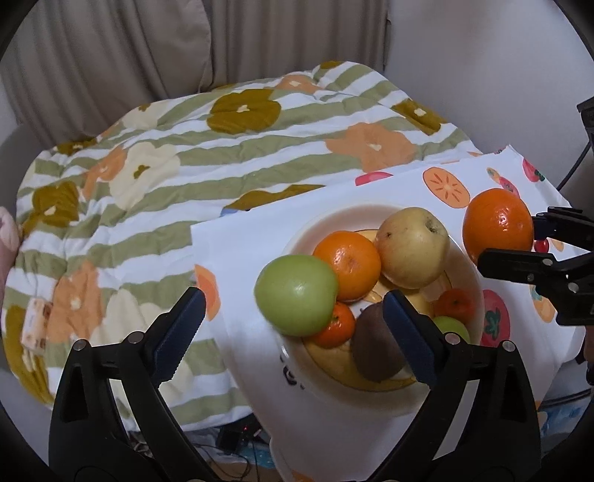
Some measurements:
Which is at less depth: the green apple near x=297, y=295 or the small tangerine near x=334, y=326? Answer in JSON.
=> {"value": "green apple"}
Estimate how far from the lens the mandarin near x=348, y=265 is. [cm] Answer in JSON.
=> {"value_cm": 16.6}
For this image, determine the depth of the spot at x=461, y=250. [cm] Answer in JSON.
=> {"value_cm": 18.7}
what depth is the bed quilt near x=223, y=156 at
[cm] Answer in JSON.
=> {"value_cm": 60.2}
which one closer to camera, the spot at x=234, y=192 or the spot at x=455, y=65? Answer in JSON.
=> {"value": "spot at x=234, y=192"}
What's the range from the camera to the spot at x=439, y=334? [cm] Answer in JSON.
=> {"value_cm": 6.7}
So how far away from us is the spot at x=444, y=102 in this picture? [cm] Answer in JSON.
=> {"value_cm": 85.0}
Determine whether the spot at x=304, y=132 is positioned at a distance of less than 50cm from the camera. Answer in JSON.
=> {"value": false}
